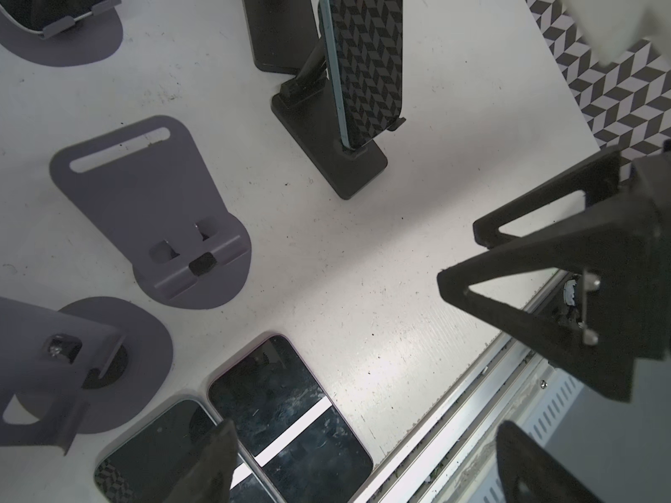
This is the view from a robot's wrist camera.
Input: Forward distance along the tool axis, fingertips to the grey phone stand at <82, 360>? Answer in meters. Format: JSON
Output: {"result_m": 0.050}
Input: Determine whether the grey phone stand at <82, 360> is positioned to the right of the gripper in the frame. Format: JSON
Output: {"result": false}
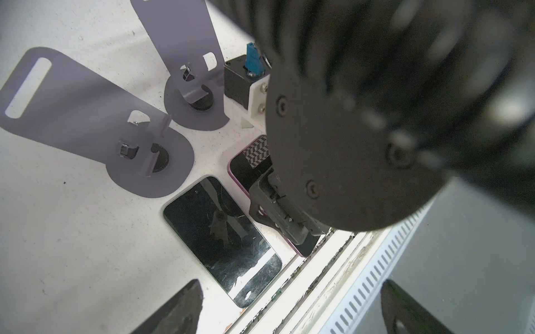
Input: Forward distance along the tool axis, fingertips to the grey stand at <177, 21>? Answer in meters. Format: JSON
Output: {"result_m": 0.141}
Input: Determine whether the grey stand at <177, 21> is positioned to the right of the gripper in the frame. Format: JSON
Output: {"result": false}
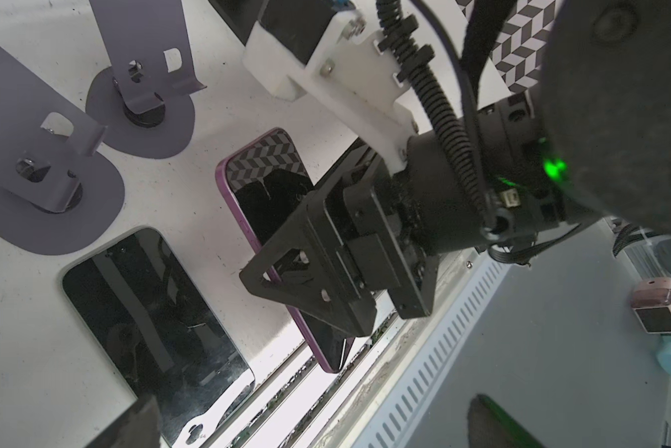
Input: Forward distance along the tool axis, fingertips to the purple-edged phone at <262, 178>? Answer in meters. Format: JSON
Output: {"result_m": 0.126}
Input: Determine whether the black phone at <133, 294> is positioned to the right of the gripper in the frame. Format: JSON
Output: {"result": false}
